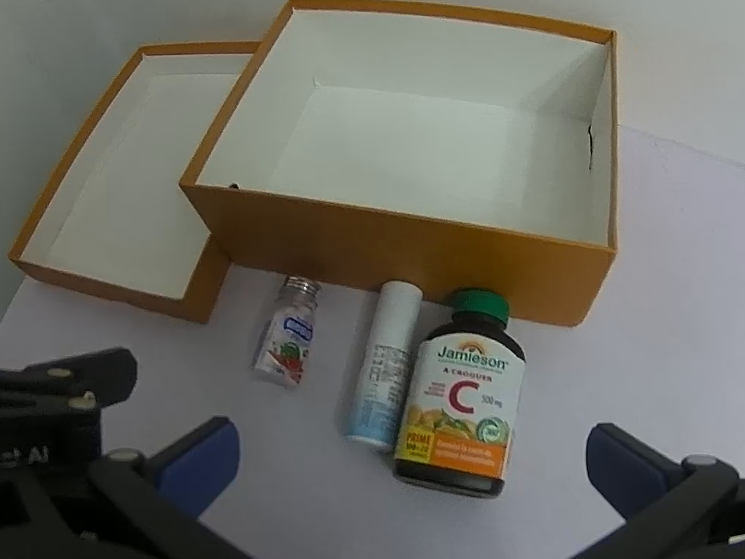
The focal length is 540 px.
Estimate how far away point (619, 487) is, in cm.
10.9
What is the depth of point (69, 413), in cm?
10.5
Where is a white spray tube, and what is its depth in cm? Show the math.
Position in the image: (377, 411)
Edge pixels: (369, 445), (404, 282)
Size in the image = √((404 - 369)² + (445 - 282)²) = 167 px
True size ≈ 12.4 cm
Distance = focal length × true size / size in the image = 540 × 12.4 / 167 = 40.1 cm
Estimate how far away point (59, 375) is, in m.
0.13
